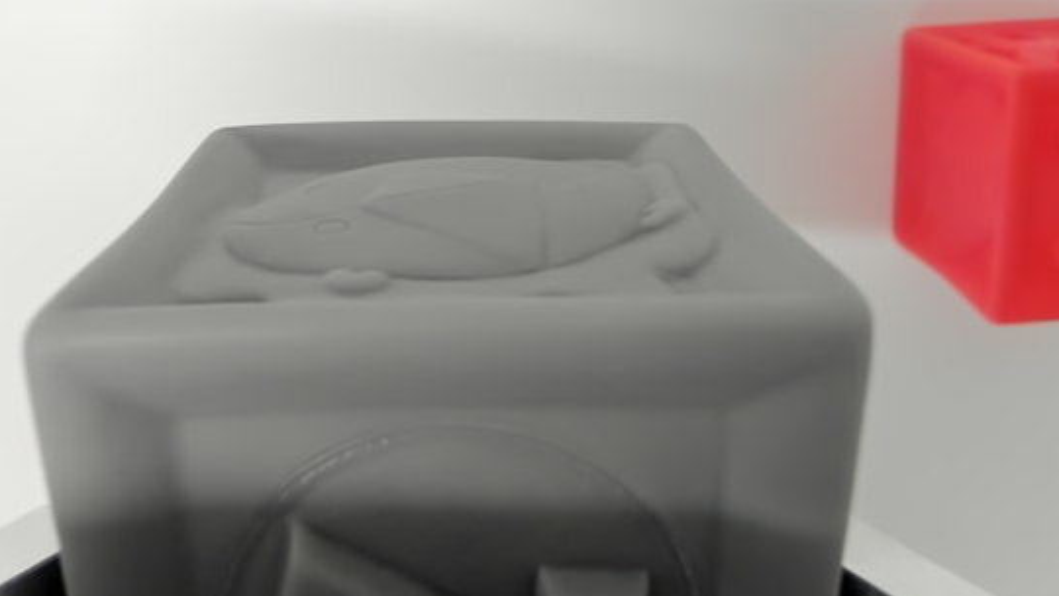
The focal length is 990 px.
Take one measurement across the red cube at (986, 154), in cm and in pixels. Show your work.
True size ≈ 6.8 cm
Edge pixels: (986, 24), (986, 312)
Size in the image = 312 − 24 = 288 px
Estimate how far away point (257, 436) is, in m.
0.07
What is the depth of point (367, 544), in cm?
7.3
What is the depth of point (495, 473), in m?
0.07
